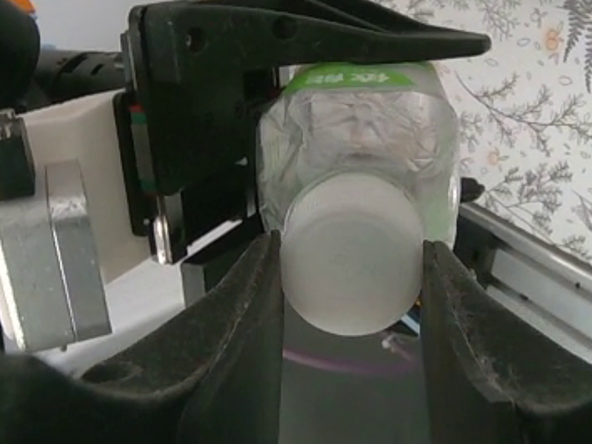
Find the distance between the whitish bottle cap and the camera. The distance between the camera and the whitish bottle cap comes out to 146 millimetres.
